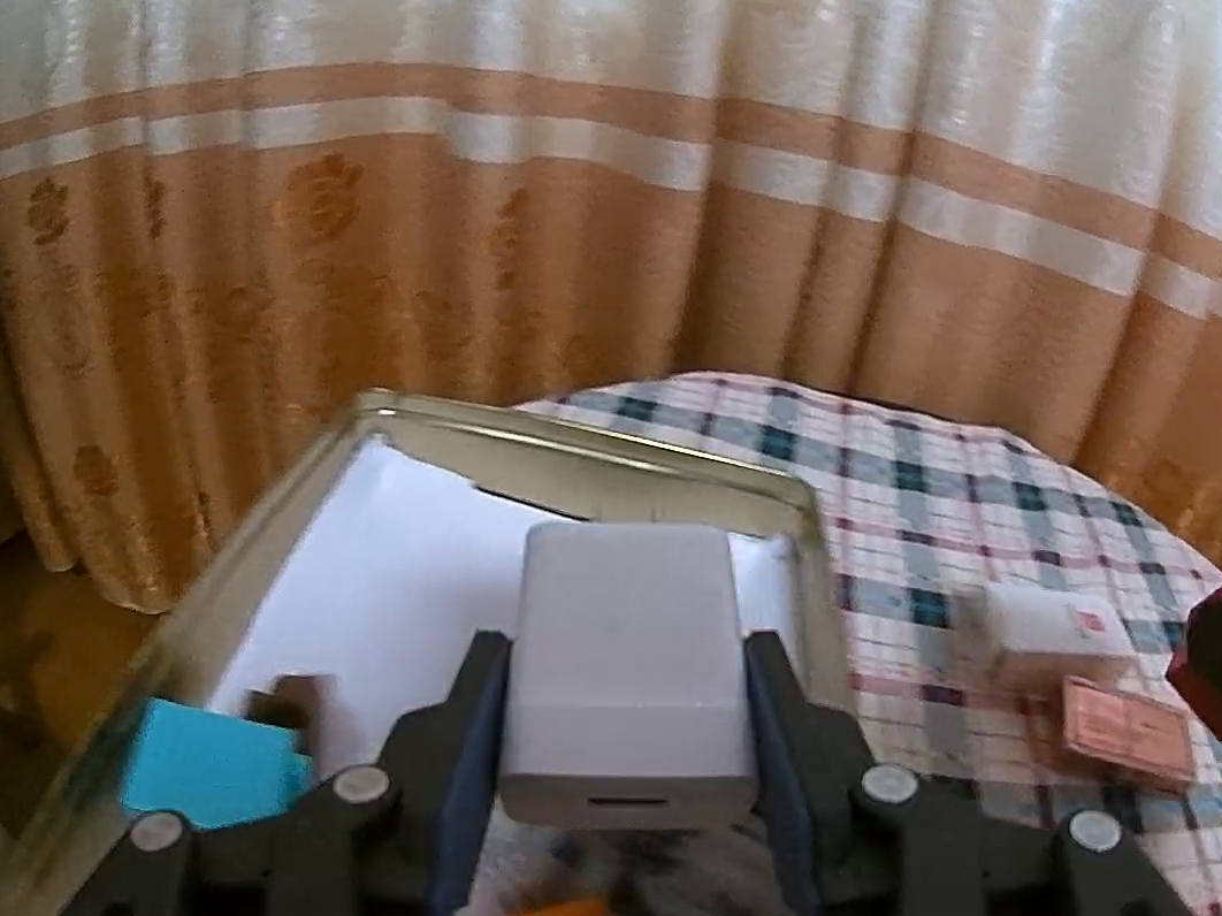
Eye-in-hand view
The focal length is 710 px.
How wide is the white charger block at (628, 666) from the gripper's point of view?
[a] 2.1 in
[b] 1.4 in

[b]

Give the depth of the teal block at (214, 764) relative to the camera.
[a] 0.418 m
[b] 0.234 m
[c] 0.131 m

[c]

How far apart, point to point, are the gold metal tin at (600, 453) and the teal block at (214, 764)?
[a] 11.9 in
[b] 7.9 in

[b]

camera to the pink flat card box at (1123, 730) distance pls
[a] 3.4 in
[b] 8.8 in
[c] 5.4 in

[b]

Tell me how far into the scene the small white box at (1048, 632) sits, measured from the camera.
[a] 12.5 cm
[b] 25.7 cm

[b]

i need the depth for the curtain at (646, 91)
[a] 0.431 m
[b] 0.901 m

[a]

